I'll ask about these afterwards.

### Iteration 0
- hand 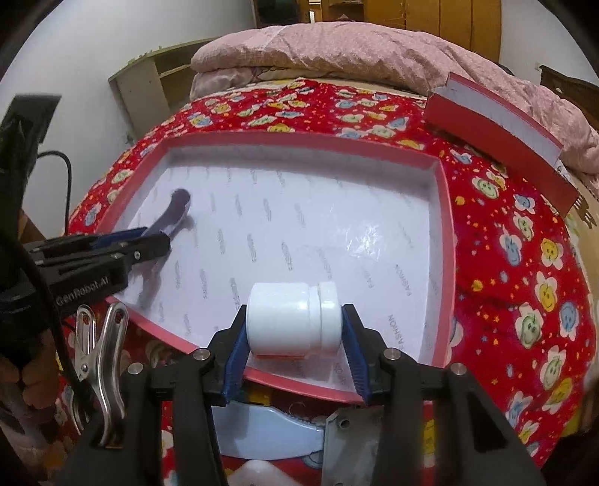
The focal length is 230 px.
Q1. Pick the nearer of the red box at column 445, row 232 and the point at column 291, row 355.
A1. The point at column 291, row 355


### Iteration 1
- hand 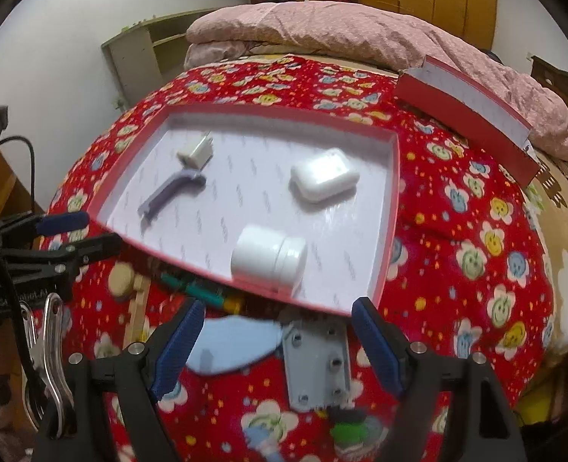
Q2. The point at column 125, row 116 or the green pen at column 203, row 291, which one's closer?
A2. The green pen at column 203, row 291

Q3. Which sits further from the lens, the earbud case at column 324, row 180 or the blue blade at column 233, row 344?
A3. The earbud case

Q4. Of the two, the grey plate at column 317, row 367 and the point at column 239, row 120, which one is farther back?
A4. The point at column 239, row 120

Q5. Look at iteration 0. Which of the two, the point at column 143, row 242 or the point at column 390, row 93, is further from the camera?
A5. The point at column 390, row 93

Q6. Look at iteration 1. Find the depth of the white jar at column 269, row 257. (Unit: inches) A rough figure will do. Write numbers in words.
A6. Five inches


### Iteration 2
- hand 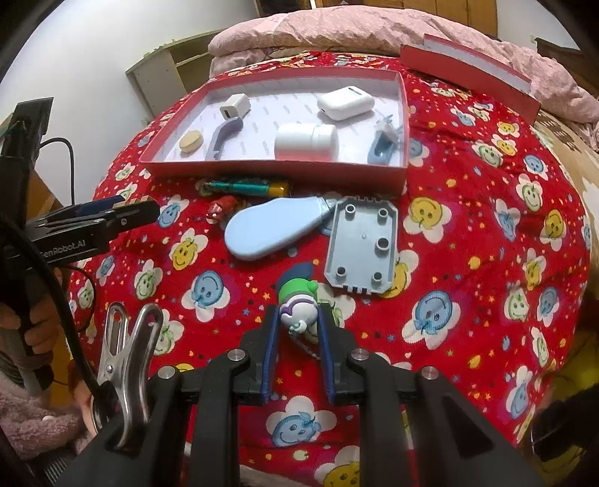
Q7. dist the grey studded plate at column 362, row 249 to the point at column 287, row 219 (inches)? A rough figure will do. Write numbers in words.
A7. Two inches

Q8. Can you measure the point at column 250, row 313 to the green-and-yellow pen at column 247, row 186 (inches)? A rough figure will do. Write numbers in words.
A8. Four inches


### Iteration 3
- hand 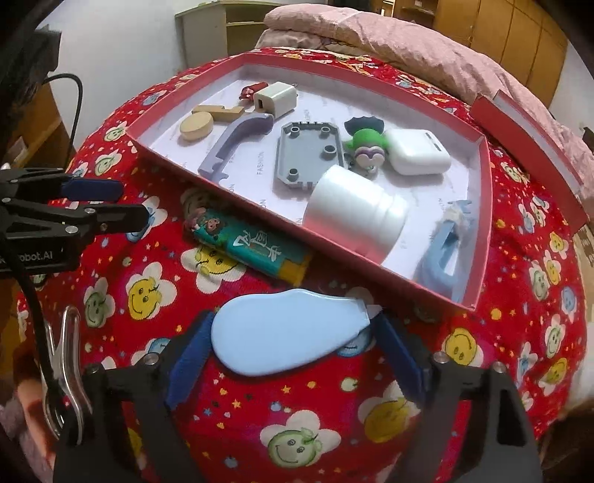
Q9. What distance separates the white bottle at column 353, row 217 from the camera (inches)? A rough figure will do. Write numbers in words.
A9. Four inches

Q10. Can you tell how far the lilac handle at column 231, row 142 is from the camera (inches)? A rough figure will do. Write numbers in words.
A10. Six inches

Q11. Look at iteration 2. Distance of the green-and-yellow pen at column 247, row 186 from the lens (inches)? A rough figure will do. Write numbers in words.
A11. Seven inches

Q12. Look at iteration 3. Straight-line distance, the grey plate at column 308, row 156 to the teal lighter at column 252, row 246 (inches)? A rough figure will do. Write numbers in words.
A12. Three inches


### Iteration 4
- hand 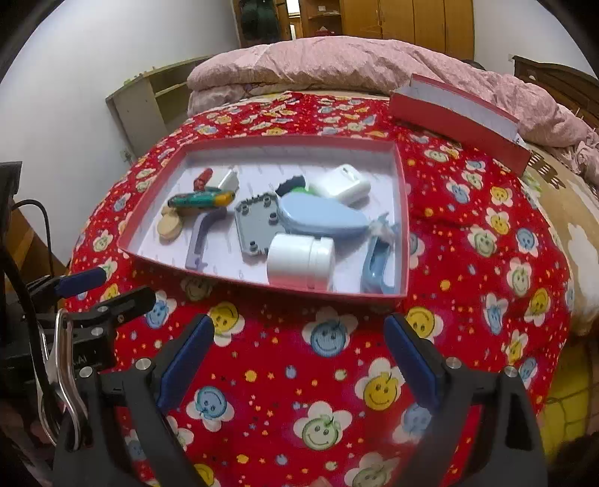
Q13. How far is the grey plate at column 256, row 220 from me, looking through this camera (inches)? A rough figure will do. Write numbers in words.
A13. Eight inches

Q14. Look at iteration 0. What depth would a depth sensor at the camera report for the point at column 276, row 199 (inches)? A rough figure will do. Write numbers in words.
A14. Seven inches

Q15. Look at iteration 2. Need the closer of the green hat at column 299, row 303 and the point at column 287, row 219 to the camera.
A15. The green hat at column 299, row 303

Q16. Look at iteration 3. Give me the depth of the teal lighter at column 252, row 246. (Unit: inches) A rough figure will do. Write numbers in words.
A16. Five inches

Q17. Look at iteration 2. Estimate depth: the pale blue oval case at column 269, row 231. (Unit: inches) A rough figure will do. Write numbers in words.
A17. Six inches

